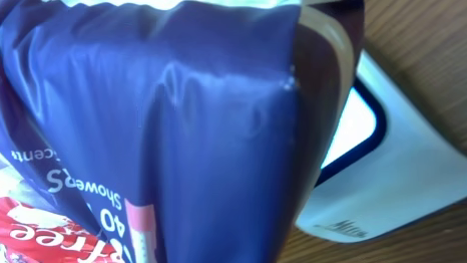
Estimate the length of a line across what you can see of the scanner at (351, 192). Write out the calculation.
Physical size ≈ 8.5 cm
Edge pixels: (311, 234), (425, 118)
Size in the image = √((425 − 311)² + (234 − 118)²) = 163 px
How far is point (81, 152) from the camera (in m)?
0.073
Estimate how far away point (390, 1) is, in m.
0.225
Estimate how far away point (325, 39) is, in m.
0.059
